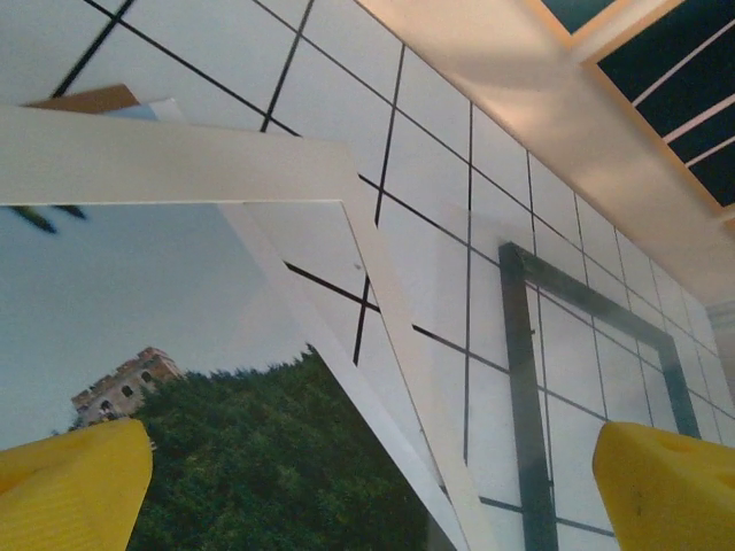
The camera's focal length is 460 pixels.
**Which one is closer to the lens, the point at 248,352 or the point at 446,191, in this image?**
the point at 248,352

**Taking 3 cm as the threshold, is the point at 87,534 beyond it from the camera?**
yep

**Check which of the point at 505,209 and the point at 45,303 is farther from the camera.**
the point at 505,209

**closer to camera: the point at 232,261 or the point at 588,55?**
the point at 232,261

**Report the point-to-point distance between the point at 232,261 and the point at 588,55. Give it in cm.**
about 41.1 cm

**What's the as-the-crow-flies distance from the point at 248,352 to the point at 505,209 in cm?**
about 32.2 cm

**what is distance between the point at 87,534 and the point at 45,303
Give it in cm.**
about 14.6 cm

